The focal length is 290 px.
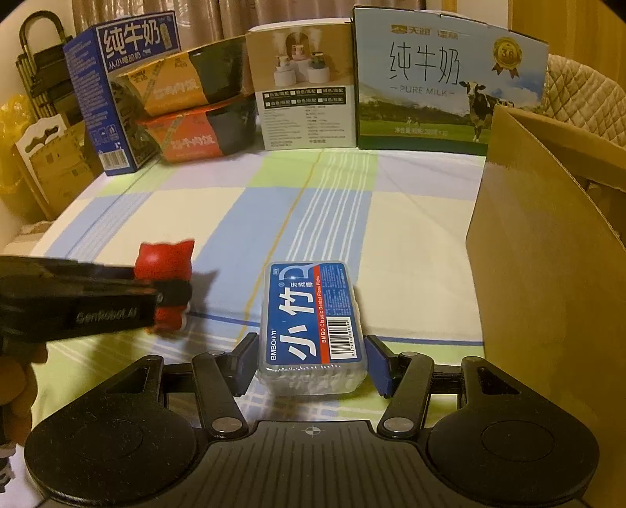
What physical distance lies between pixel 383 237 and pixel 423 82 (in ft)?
0.709

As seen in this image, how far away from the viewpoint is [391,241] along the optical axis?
24.0 cm

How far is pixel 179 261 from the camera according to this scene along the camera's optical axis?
0.190 meters

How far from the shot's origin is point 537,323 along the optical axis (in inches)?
3.89

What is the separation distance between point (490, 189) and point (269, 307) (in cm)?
16.2

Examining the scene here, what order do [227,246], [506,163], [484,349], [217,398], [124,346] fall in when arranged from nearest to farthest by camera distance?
[217,398] < [506,163] < [484,349] < [124,346] < [227,246]

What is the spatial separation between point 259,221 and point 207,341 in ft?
0.426

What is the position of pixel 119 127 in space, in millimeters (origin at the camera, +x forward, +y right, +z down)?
(340, -297, -222)

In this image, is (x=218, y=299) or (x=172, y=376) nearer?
(x=172, y=376)

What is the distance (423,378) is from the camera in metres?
0.078

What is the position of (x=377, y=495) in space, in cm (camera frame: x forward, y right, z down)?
(3.8, 1.1, 3.8)

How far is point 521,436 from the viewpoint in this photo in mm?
44

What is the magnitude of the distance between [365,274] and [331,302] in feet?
0.265

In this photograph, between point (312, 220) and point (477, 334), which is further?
point (312, 220)

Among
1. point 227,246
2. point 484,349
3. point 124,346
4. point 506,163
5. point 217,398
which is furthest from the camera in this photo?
point 227,246

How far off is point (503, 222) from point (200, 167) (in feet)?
1.225

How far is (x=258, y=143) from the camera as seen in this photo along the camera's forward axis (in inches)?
15.85

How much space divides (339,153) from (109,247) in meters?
0.305

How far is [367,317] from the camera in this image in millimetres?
194

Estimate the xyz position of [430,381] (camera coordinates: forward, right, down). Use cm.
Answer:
(7.7, 3.5, 3.3)

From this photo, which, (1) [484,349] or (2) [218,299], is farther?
(2) [218,299]

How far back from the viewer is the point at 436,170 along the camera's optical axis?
1.042 ft

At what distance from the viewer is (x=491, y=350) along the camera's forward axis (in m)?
0.150
